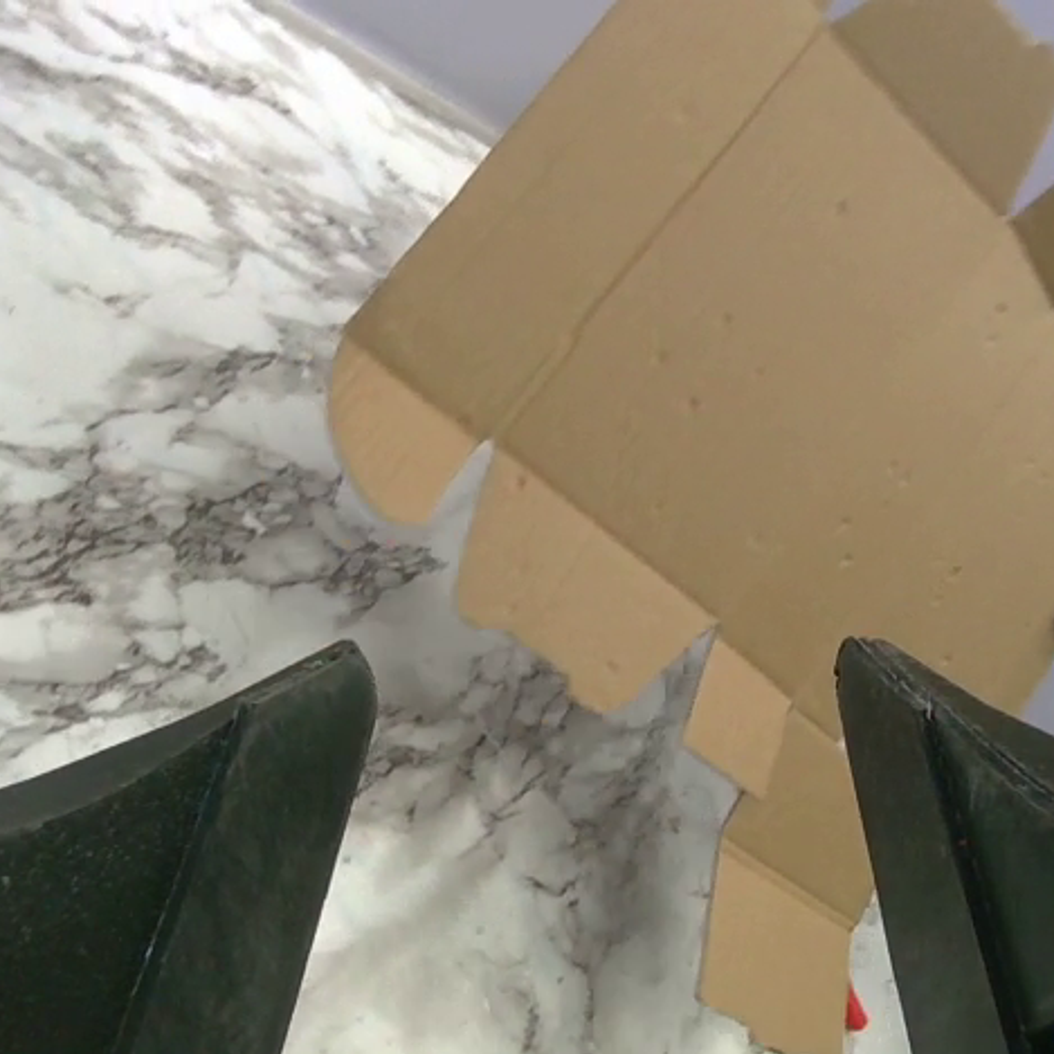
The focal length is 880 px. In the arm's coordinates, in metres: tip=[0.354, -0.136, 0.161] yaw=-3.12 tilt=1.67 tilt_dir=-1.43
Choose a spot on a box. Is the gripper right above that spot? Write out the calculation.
Box: at (819, 425)
Going straight down, the gripper lands at: (125, 922)
Gap right in the image ≈ 0.068 m
Gap up in the image ≈ 0.130 m
Image right, in the arm's axes = (cos(yaw), sin(yaw)) = (cos(-3.12), sin(-3.12)) = (-1.000, -0.022)
Image up, in the arm's axes = (-sin(yaw), cos(yaw)) = (0.022, -1.000)
Move = gap right × image right + gap up × image up = 0.068 × (-1.000, -0.022) + 0.130 × (0.022, -1.000) = (-0.065, -0.131) m
New position = tip + move = (0.354, -0.136) + (-0.065, -0.131) = (0.289, -0.267) m
Distance to move = √((-0.065)² + (-0.131)²) = 0.146 m
Lined up (within 0.02 m)? 0.146 ≥ 0.02, so no
